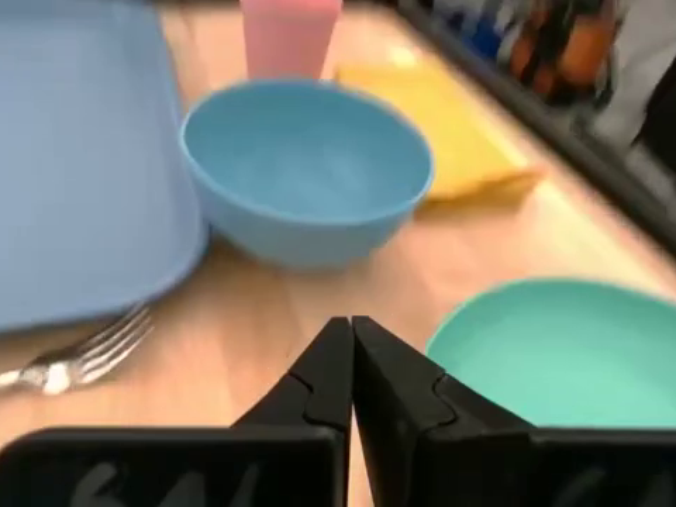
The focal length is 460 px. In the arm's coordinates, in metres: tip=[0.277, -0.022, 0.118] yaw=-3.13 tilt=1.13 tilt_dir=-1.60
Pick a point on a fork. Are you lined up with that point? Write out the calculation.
Fork: at (6, 379)
Spot straight below the gripper: (301, 498)
Gap right in the image ≈ -0.142 m
Gap up in the image ≈ 0.045 m
Image right, in the arm's axes = (cos(yaw), sin(yaw)) = (cos(-3.13), sin(-3.13)) = (-1.000, -0.012)
Image up, in the arm's axes = (-sin(yaw), cos(yaw)) = (0.012, -1.000)
Move = gap right × image right + gap up × image up = -0.142 × (-1.000, -0.012) + 0.045 × (0.012, -1.000) = (0.143, -0.043) m
Target = tip + move = (0.277, -0.022) + (0.143, -0.043) = (0.420, -0.065) m
Length of the move = √(0.143² + (-0.043)²) = 0.149 m
Lined up (within 0.02 m)? 0.149 ≥ 0.02, so no
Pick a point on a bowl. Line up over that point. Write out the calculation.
Bowl: at (304, 168)
Spot straight below the gripper: (301, 498)
Gap right in the image ≈ -0.001 m
Gap up in the image ≈ 0.209 m
Image right, in the arm's axes = (cos(yaw), sin(yaw)) = (cos(-3.13), sin(-3.13)) = (-1.000, -0.012)
Image up, in the arm's axes = (-sin(yaw), cos(yaw)) = (0.012, -1.000)
Move = gap right × image right + gap up × image up = -0.001 × (-1.000, -0.012) + 0.209 × (0.012, -1.000) = (0.004, -0.209) m
Target = tip + move = (0.277, -0.022) + (0.004, -0.209) = (0.281, -0.231) m
Length of the move = √(0.004² + (-0.209)²) = 0.209 m
Lined up already (within 0.02 m)? 0.209 ≥ 0.02, so no
